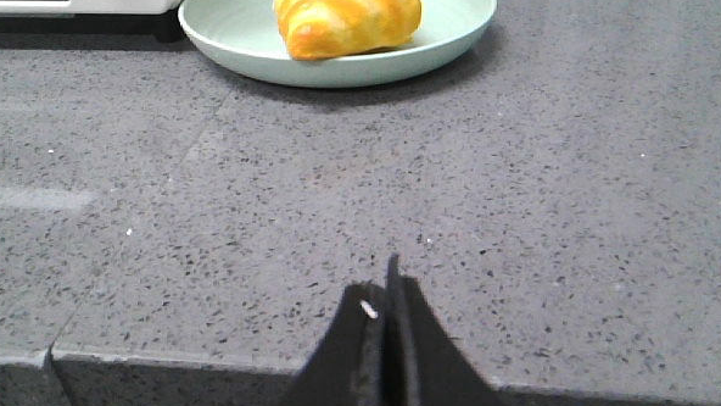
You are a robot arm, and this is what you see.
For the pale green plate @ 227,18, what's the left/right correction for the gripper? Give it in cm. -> Probably 10.1 cm left.
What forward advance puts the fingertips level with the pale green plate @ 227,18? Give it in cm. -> About 30.8 cm, forward only.
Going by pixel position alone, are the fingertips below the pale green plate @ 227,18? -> Yes.
